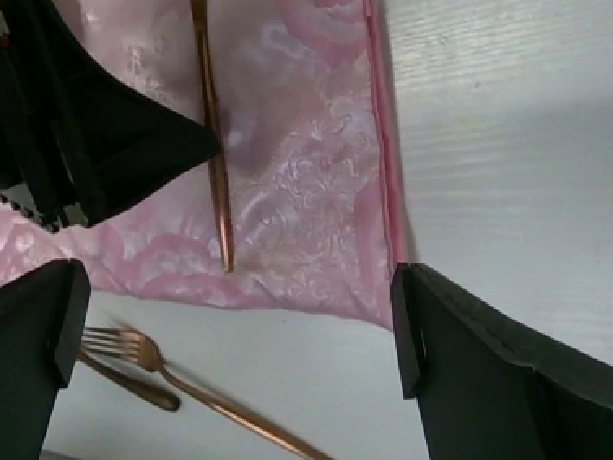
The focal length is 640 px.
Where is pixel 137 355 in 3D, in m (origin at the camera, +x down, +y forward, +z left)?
(0.086, 0.439, 0.117)

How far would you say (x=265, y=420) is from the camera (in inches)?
15.63

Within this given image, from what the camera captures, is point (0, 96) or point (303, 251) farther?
point (303, 251)

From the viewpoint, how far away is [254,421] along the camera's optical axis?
400mm

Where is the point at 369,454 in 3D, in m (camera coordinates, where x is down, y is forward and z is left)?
(0.124, 0.363, -0.034)

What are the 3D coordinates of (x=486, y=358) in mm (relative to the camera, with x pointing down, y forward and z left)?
(19, 96, -26)

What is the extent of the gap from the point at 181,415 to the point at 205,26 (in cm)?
26.2

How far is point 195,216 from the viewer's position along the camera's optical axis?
14.17 inches

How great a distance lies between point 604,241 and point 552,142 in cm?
4.5

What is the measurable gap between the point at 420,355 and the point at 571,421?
2.48 inches

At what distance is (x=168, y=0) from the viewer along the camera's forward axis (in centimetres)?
33.0

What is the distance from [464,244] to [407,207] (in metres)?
0.031

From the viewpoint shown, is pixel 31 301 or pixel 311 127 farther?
pixel 311 127

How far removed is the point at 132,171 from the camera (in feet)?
0.937

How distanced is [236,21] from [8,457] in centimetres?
24.7

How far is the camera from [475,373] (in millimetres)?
101

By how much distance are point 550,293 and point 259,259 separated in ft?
0.478

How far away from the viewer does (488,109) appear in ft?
0.885

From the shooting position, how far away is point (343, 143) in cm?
30.1

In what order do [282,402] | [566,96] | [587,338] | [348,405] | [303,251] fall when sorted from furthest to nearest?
[282,402]
[348,405]
[303,251]
[587,338]
[566,96]

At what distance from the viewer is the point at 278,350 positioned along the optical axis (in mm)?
374

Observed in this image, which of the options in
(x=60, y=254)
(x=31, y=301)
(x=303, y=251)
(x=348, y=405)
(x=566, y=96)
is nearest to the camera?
(x=31, y=301)

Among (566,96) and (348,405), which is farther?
(348,405)
